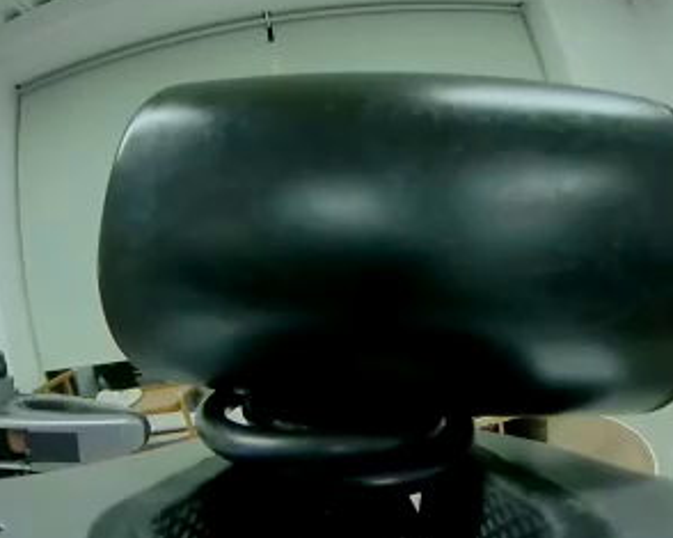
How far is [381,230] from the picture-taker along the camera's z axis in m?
0.060

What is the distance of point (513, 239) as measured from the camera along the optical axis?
0.056 metres

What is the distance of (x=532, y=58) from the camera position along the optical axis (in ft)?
6.250

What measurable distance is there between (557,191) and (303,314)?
5.2 centimetres

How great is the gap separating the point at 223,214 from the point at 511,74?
2.491m

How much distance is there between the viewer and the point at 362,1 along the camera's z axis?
178.6 centimetres

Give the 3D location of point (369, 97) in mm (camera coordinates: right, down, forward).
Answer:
(6, -34, 64)

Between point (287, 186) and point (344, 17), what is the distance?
2.327 metres

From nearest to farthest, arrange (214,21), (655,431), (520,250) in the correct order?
(520,250) → (655,431) → (214,21)

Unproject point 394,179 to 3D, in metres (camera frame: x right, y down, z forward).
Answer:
(0.010, -0.016, 0.059)

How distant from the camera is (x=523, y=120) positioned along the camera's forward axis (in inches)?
2.29

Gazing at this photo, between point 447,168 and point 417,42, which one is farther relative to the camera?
point 417,42

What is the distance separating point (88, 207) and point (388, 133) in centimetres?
223.6

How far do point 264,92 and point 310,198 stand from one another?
2.9 centimetres

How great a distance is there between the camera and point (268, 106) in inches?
2.62

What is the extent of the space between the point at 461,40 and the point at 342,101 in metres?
2.433

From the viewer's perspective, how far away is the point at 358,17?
5.995ft

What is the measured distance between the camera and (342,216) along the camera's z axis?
6.1 cm

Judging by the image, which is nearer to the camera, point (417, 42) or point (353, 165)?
point (353, 165)

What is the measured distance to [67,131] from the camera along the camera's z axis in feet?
5.680

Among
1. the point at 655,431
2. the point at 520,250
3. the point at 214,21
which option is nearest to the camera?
the point at 520,250

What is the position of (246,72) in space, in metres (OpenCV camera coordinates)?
(-0.528, -1.120, 1.786)
